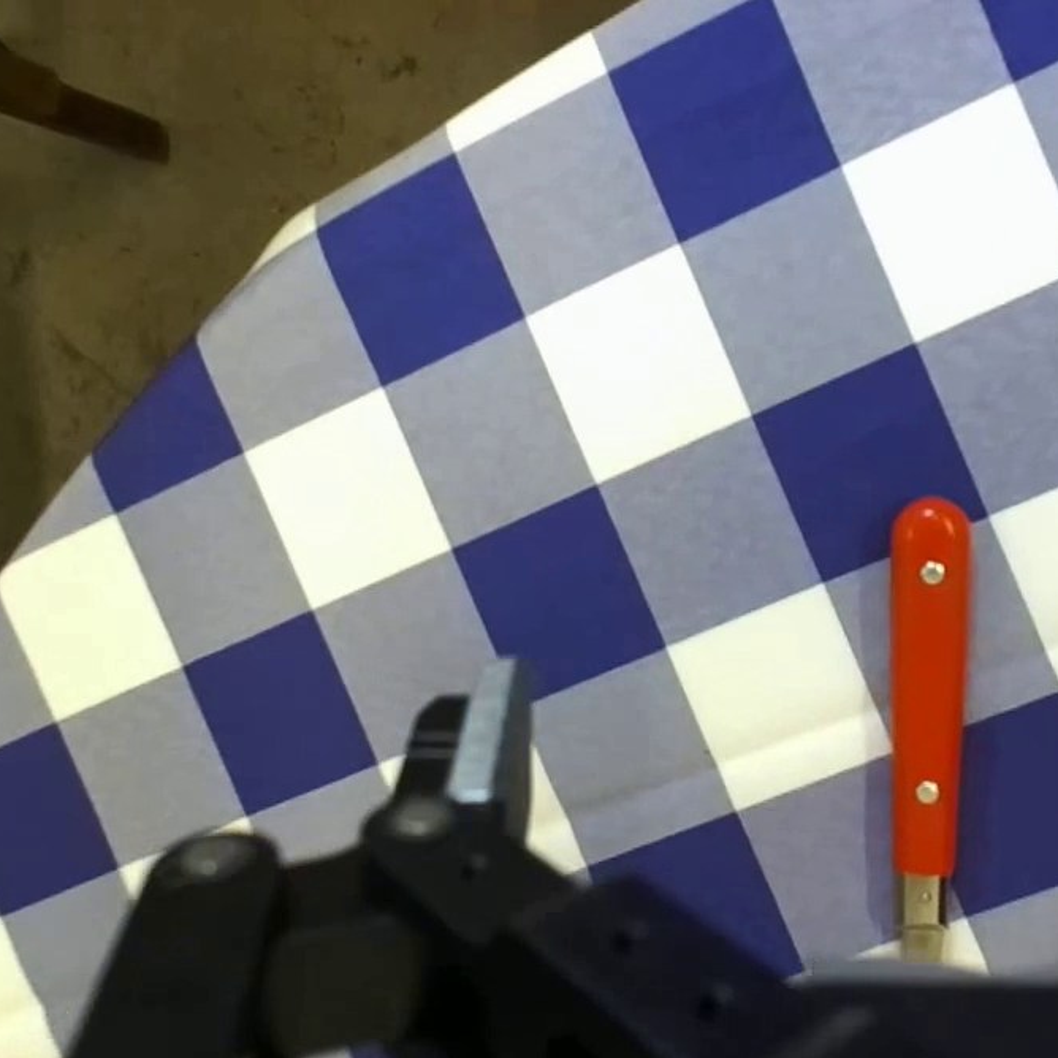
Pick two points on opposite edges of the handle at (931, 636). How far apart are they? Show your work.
True size ~ 8.6 cm
Endpoints: (931, 498), (931, 875)
Size in the image = 875 - 498 = 377 px
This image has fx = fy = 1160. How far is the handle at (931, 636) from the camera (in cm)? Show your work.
Distance from the camera = focal length * true size / size in the image = 1160 * 8.6 / 377 = 26.5 cm
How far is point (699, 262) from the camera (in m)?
0.275
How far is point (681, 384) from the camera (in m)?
0.278
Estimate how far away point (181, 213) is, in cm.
107.1
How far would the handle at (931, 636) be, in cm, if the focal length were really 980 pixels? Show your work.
Distance from the camera = focal length * true size / size in the image = 980 * 8.6 / 377 = 22.4 cm
